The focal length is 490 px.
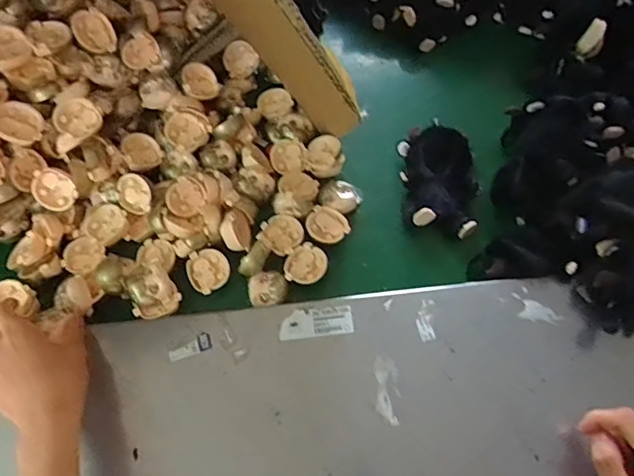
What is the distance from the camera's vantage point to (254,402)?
0.479 metres

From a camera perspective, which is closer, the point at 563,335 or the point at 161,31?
the point at 563,335

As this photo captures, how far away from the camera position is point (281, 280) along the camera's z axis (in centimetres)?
55.6

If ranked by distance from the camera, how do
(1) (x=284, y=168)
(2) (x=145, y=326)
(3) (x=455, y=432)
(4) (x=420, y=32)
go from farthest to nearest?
1. (4) (x=420, y=32)
2. (1) (x=284, y=168)
3. (2) (x=145, y=326)
4. (3) (x=455, y=432)

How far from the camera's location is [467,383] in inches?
18.90

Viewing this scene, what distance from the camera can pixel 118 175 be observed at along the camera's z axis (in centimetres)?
59.8

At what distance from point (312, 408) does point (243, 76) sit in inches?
18.96

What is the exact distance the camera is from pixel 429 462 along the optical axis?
0.449 meters

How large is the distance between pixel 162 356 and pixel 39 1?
438 millimetres

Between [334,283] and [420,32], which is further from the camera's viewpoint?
[420,32]

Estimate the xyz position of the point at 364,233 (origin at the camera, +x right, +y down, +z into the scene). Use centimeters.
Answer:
(5.8, -0.5, 60.4)

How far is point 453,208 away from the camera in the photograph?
594mm

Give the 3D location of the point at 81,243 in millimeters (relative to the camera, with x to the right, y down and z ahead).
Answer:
(-284, 7, 588)

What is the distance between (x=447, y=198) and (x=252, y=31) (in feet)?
1.049

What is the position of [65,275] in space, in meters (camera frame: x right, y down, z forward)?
(-0.299, 0.045, 0.578)

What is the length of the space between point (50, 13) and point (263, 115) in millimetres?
286

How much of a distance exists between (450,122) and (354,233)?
8.34 inches

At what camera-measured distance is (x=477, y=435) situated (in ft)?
1.500

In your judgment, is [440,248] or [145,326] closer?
[145,326]

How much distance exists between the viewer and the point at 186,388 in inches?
19.38

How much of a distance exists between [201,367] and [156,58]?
39.3 centimetres

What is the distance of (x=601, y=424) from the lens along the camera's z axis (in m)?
0.414

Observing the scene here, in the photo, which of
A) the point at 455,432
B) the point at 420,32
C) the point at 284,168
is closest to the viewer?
the point at 455,432
